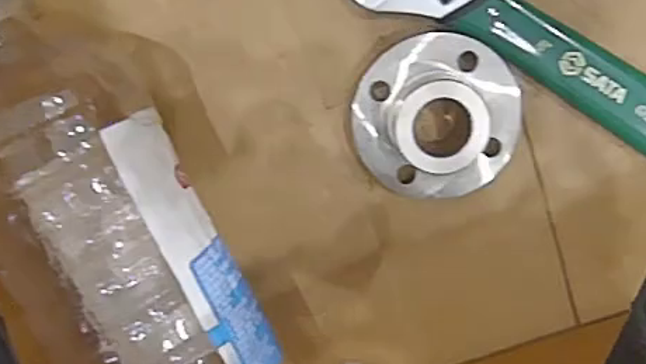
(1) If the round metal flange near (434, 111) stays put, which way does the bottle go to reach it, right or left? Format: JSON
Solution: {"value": "right"}
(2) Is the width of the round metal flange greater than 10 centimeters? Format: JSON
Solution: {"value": false}
